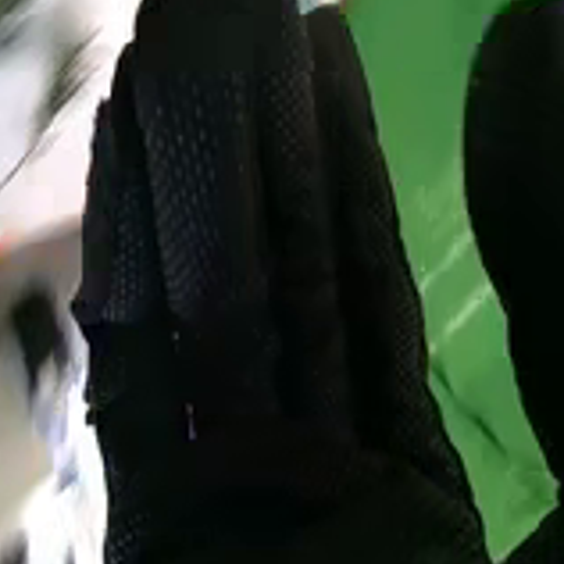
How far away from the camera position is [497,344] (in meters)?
1.213

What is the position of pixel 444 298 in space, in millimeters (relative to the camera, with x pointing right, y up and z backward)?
(511, -27, -1263)

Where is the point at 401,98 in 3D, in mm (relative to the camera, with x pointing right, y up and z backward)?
(376, 326, -1244)

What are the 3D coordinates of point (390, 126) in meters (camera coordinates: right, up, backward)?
(0.348, 0.280, -1.269)

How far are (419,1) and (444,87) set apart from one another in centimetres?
16.5

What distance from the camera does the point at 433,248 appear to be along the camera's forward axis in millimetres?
1258

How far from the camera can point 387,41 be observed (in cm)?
124.0

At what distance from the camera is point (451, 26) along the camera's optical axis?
1160 mm

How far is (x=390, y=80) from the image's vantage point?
4.106 feet

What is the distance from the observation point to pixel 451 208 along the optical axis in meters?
1.222

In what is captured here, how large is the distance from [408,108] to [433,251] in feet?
0.866

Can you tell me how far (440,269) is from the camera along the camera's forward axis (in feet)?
4.122

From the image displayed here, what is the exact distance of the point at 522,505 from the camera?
4.073ft

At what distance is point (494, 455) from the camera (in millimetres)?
1256
